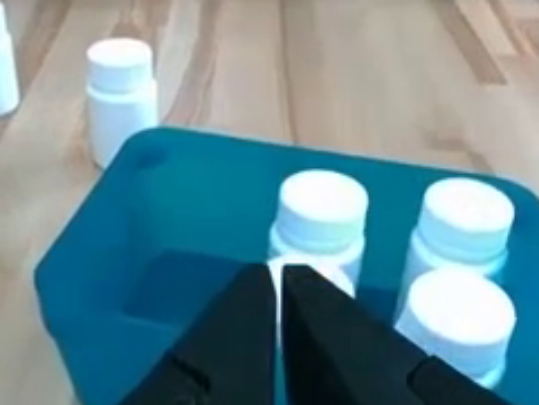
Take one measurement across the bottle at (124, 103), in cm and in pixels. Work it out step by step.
Physical size ≈ 3.7 cm
Edge pixels: (90, 103), (156, 103)
Apparent size = 156 − 90 = 66 px
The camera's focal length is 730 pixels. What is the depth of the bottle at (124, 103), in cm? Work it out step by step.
Distance = focal length × physical size / apparent size = 730 × 3.7 / 66 = 40.9 cm
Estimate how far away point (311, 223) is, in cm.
24.8
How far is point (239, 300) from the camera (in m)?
0.090
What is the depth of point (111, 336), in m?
0.249
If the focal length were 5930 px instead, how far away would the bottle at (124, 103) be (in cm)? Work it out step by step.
Distance = focal length × physical size / apparent size = 5930 × 3.7 / 66 = 332.4 cm
